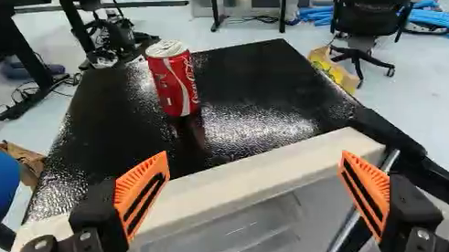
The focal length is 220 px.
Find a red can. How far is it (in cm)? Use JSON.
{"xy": [168, 56], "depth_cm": 28.0}
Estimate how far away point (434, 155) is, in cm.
128.4
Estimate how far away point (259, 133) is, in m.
0.32
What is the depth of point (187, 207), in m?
0.23
